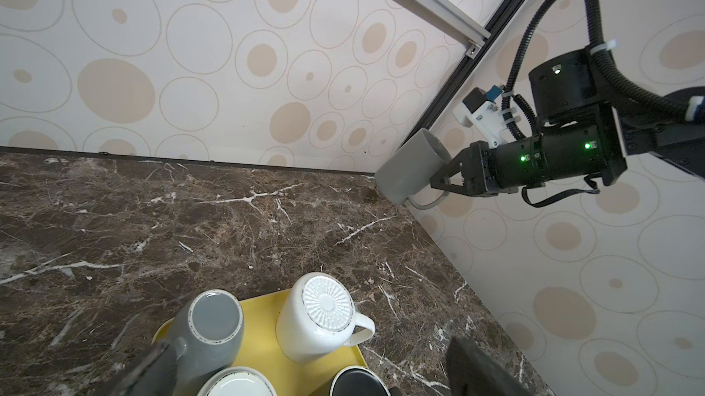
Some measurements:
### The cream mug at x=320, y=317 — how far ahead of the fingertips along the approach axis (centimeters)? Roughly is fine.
Close to 18 centimeters.

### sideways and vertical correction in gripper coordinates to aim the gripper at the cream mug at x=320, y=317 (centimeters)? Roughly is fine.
Move 1 centimeter to the right and 18 centimeters down.

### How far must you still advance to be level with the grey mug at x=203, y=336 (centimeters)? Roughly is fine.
11 centimeters in the pointing direction.

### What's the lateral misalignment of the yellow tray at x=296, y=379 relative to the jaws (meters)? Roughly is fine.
I'd say 0.02 meters to the left.

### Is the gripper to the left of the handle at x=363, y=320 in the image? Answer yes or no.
yes

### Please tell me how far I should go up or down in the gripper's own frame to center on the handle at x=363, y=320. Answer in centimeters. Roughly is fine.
The up/down move of the end effector in its own frame that lines it up with the handle at x=363, y=320 is 21 centimeters down.

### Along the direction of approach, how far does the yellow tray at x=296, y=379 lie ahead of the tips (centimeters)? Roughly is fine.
Roughly 16 centimeters.

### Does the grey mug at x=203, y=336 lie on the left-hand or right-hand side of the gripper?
Left, that's it.

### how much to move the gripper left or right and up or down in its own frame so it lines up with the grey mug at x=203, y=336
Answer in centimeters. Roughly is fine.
The alignment correction needed for the grey mug at x=203, y=336 in the end effector's frame is 10 centimeters to the left and 13 centimeters down.

